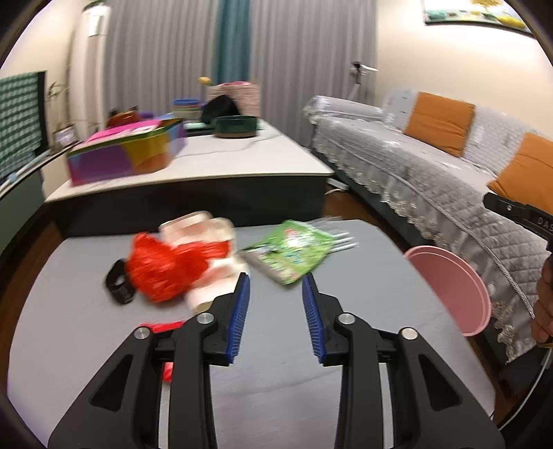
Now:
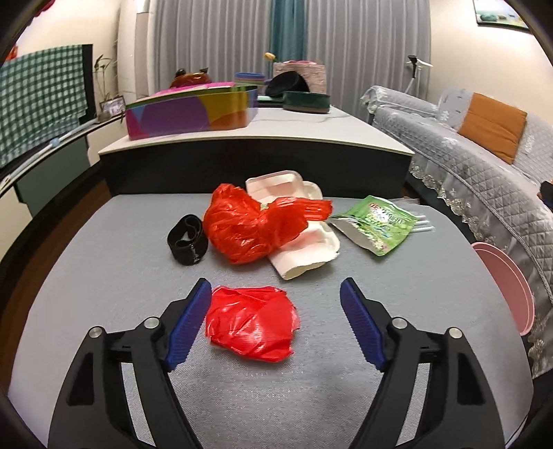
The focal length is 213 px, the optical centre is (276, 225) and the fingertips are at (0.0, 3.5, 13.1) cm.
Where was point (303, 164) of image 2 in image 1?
[225, 196]
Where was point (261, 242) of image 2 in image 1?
[174, 283]
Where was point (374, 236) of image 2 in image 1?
[282, 265]
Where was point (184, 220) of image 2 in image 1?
[118, 264]
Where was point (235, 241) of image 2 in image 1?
[151, 284]
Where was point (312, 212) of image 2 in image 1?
[210, 254]
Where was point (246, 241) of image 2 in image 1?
[160, 284]
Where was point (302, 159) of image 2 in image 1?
[222, 192]
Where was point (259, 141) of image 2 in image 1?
[176, 183]
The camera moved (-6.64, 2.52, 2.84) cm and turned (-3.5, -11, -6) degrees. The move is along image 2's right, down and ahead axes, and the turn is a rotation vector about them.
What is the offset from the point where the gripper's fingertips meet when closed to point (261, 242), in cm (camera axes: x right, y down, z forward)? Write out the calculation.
In image 1: (174, 283)
Lens distortion: too large to triangulate
Estimated depth ≈ 21.4 cm
Right of the camera = (x − centre x) × depth ÷ focal length = (261 − 276) × 21.4 ÷ 213 = -1.5 cm
Down from the camera = (y − centre y) × depth ÷ focal length = (242 − 225) × 21.4 ÷ 213 = 1.7 cm
From the fingertips = (right, down, depth) − fingertips = (-1.5, 1.7, 21.4) − (0.0, 3.5, 13.1) = (-1.5, -1.8, 8.3) cm
Would the fingertips close on that exact spot? no
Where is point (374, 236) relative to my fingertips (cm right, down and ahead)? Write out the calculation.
In image 1: (282, 265)
Lens distortion: too large to triangulate
Estimated depth ≈ 24.4 cm
Right of the camera ≈ 12.0 cm
Down from the camera ≈ 1.4 cm
From the fingertips = (right, down, depth) − fingertips = (12.0, 1.4, 24.4) − (0.0, 3.5, 13.1) = (12.0, -2.1, 11.3) cm
Would the fingertips close on that exact spot? no
